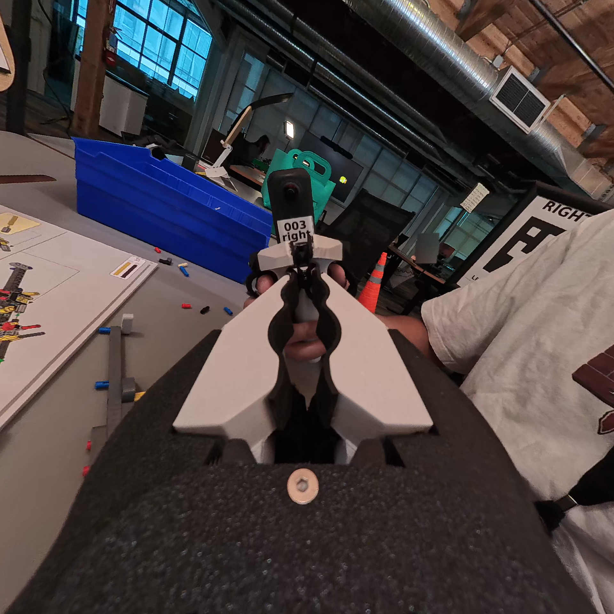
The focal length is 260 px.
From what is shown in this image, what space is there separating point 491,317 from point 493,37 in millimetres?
4711

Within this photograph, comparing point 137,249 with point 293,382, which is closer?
point 293,382

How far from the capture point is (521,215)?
0.620 meters

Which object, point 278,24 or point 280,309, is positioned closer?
point 280,309

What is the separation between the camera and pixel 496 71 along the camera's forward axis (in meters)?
2.863

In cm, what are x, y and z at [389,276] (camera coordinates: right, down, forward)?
(135.7, -50.0, 421.3)

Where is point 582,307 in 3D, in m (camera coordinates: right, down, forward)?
(0.295, 0.001, 0.276)

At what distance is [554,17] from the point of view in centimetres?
205.4

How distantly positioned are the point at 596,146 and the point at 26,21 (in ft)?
18.669

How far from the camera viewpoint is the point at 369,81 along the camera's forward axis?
4163 mm

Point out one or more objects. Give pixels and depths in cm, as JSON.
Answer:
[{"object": "blue bin", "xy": [159, 202], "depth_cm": 38.2}, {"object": "open instruction booklet", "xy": [50, 299], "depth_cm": 23.8}, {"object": "long grey lego assembly", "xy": [116, 375], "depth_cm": 20.5}, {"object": "counter", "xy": [186, 332], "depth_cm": 29.2}]

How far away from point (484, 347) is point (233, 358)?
16.21 inches

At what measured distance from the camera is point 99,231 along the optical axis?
37.6 cm

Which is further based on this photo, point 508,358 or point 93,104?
point 93,104

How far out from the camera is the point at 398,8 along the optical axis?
2.535 meters

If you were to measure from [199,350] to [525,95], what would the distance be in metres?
4.442

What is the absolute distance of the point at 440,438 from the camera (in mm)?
62

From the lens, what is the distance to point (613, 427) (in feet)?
0.715
